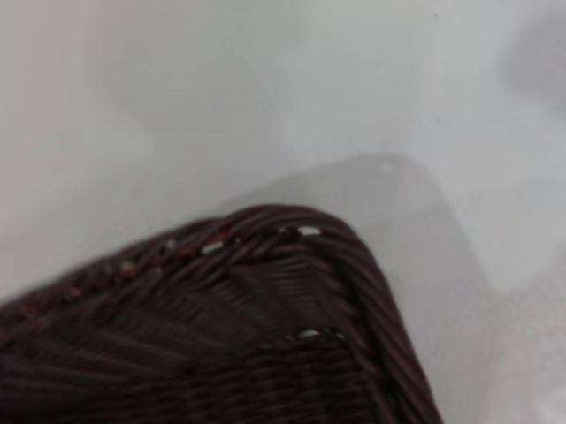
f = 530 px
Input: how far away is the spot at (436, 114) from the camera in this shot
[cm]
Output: That's 28.5 cm.
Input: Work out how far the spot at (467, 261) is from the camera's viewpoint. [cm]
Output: 28.3 cm or so.
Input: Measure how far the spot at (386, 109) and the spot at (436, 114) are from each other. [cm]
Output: That's roughly 2.7 cm.
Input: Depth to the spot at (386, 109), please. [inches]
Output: 11.2 in, roughly.
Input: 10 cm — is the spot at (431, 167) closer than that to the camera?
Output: no
